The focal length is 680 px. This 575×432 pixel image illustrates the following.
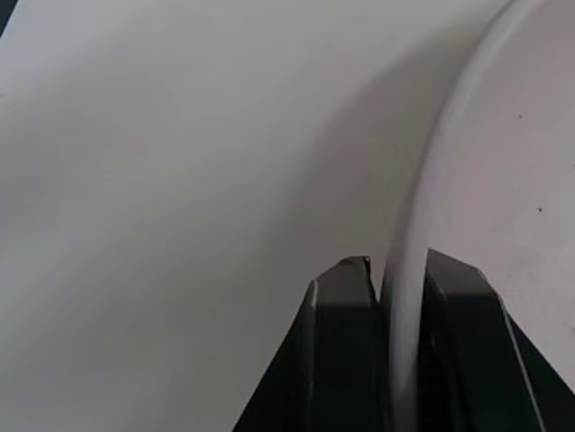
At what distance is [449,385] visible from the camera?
0.066 metres

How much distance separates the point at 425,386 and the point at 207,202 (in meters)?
0.079

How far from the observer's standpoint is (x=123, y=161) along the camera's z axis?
0.474ft

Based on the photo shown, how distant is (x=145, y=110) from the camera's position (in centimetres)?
14.7

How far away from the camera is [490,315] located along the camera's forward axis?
0.071 meters

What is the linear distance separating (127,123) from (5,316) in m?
0.045

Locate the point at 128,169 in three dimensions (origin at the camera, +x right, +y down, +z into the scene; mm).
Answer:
(-33, -10, 144)

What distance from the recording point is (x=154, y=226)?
14.0cm

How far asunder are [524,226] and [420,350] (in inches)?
1.92

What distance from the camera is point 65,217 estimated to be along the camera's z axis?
0.141 meters

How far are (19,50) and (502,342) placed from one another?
4.95 inches

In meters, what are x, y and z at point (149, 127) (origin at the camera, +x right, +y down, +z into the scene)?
(-0.029, -0.019, 0.146)

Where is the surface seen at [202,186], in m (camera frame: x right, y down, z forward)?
(-0.017, -0.006, 0.142)

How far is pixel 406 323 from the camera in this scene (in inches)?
2.94

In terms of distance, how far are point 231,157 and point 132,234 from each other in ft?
0.084

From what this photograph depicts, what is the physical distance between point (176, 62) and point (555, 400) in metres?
0.112

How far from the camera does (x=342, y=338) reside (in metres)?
0.070

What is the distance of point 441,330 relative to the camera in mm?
70
